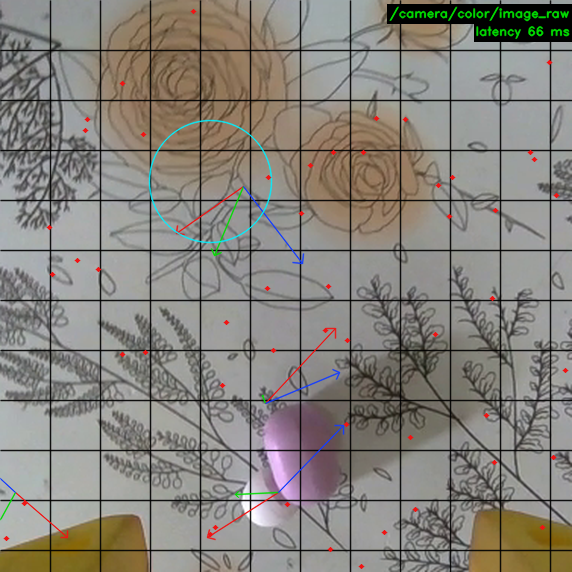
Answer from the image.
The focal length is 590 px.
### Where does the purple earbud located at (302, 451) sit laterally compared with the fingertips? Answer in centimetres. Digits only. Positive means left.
0.1

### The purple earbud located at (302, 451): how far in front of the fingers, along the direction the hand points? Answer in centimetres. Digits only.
3.0

